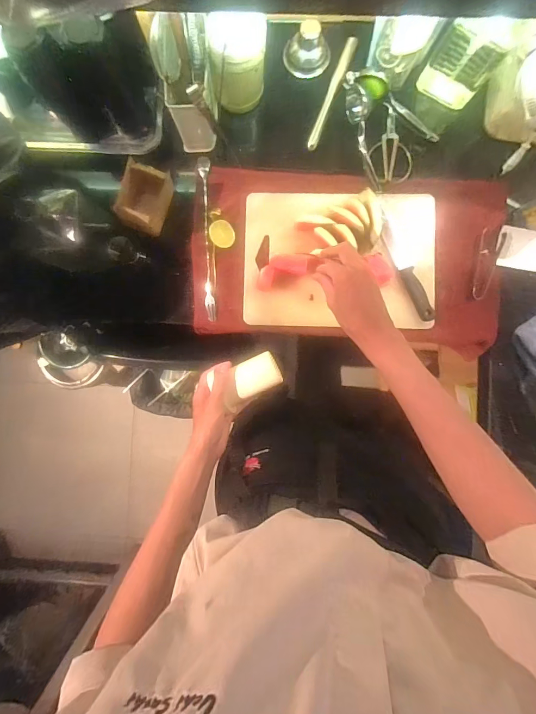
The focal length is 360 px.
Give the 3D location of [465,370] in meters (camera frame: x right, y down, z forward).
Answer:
(0.468, 0.024, 0.906)

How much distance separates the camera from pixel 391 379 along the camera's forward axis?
0.443 m

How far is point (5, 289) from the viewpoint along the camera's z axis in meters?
0.577

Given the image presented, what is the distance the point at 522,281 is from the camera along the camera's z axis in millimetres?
654

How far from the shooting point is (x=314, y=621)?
0.294 meters

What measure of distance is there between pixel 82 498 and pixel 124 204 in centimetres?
128.7

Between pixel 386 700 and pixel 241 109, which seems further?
pixel 241 109

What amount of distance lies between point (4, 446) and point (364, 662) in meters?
1.562

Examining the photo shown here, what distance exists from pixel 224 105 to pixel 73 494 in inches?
57.89

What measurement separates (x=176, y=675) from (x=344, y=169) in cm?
80.8

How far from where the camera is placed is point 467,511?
1.334 ft

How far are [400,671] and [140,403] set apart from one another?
2.929 feet

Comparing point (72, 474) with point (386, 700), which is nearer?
point (386, 700)

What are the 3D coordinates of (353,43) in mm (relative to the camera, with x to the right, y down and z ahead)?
(153, -564, 601)

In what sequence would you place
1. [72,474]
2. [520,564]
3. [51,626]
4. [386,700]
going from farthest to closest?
[72,474] → [51,626] → [520,564] → [386,700]

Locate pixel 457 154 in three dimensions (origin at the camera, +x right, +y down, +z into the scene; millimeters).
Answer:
(373, -405, 695)

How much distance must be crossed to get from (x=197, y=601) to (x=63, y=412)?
4.485ft

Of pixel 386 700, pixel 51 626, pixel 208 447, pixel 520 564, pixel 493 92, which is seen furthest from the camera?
pixel 51 626

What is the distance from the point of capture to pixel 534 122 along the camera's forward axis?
1.738 feet

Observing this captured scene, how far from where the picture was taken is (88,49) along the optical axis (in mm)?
441

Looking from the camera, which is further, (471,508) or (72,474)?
(72,474)

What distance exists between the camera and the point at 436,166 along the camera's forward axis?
2.400ft

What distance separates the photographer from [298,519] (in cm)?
39.0
